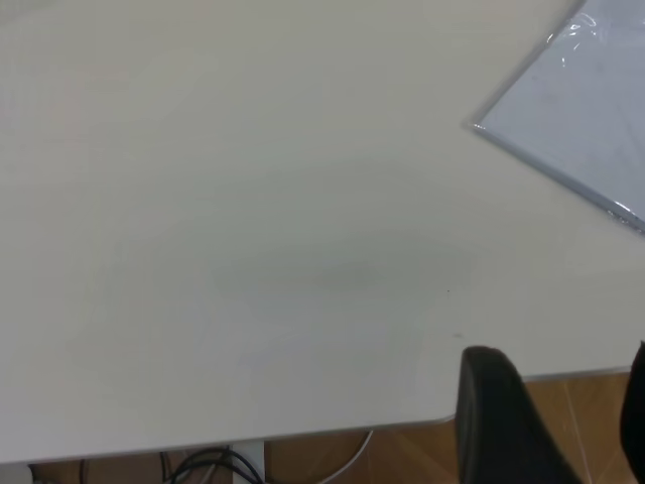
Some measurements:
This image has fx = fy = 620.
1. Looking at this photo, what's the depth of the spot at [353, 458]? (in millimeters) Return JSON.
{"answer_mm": 1206}
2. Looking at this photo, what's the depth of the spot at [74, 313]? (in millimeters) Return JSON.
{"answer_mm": 479}
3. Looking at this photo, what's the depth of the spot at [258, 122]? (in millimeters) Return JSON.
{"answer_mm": 542}
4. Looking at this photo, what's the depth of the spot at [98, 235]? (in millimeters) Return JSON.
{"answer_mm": 505}
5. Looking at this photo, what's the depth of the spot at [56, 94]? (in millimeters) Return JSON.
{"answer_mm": 565}
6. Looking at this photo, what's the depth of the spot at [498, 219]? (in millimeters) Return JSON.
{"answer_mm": 494}
